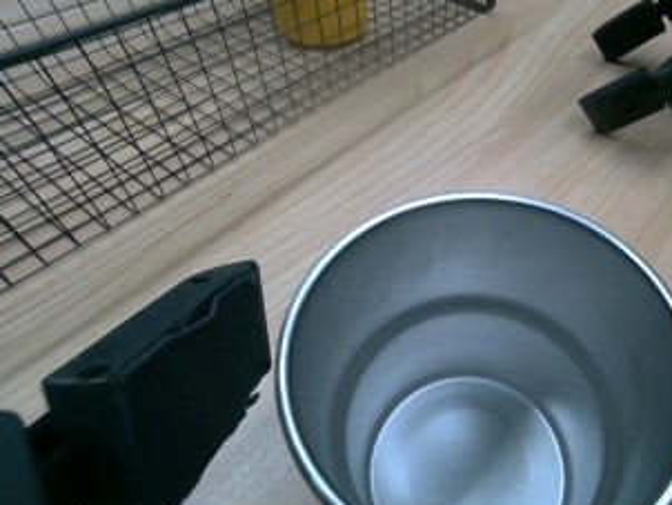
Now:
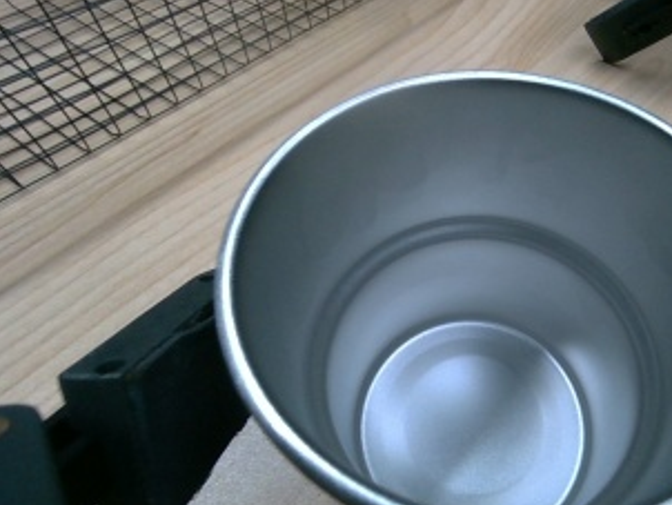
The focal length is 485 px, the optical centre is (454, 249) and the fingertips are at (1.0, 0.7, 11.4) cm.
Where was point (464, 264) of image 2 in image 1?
[463, 332]
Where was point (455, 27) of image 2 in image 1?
[462, 97]
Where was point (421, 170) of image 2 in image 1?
[428, 263]
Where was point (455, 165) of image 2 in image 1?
[455, 260]
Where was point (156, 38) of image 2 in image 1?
[193, 107]
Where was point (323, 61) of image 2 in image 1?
[344, 127]
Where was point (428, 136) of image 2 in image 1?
[434, 239]
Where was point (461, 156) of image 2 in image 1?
[461, 253]
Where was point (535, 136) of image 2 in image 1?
[520, 240]
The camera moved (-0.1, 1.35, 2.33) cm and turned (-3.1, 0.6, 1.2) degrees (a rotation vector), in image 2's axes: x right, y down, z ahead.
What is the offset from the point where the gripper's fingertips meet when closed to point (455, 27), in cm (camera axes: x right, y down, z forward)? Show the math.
Same point in image 1: (462, 97)
Lens distortion: small
With the camera's turn undone = (462, 97) rotated by (3.1, -0.6, -1.2) degrees = (453, 68)
Disparity in y = 68 - 27 = 41 px
Pixels from centre = 68 - 249 = -181 px
Depth = (focal length × move down - pixels from centre × move ahead) / disparity = (485 × 1.35 - (-181) × 2.33) / 41 = (654.75 - (-421.73)) / 41 = 1076.48 / 41 = 26.3 cm
Right of the camera = (x - centre x) × depth / focal length = (455 - 454) × 26.3 / 485 = 0.1 cm
Down from the camera = (y - centre y) × depth / focal length = (27 - 249) × 26.3 / 485 = -12.0 cm
Offset = (right, down, depth) - fingertips = (0.1, -12.0, 26.3) - (1.0, 0.7, 11.4) = (-0.9, -12.7, 14.9) cm
Between the fingers? no
